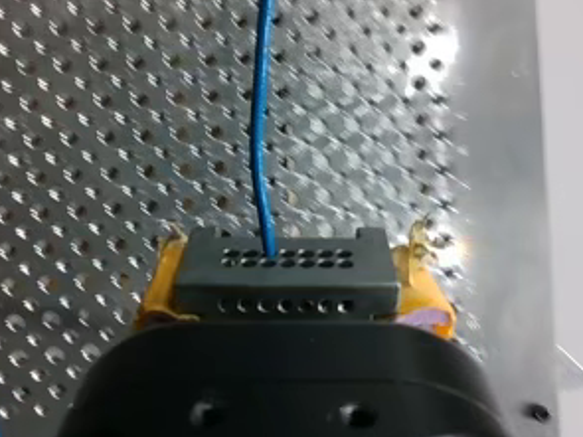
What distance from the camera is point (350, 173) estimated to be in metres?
0.34

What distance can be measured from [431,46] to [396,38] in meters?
0.02

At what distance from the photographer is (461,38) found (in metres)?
0.35

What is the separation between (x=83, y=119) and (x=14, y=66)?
0.153 feet

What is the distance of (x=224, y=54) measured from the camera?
33.7 centimetres

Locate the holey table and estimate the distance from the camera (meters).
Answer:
(16, 131), 0.329 meters

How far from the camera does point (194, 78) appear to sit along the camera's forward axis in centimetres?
33.6

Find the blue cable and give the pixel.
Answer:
(263, 101)

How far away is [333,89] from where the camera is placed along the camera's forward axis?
0.34 metres

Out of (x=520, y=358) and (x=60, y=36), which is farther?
(x=520, y=358)

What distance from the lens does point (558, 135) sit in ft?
1.18

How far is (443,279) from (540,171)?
86 millimetres

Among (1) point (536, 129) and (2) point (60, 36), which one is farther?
(1) point (536, 129)

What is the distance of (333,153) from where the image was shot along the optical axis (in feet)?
1.13

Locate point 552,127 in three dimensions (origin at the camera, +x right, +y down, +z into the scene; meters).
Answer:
(0.156, -0.054, 0.358)

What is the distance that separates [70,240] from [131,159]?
5.7 cm

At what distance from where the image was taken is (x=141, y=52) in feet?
1.09

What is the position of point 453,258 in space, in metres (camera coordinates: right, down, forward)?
(0.096, 0.023, 0.350)
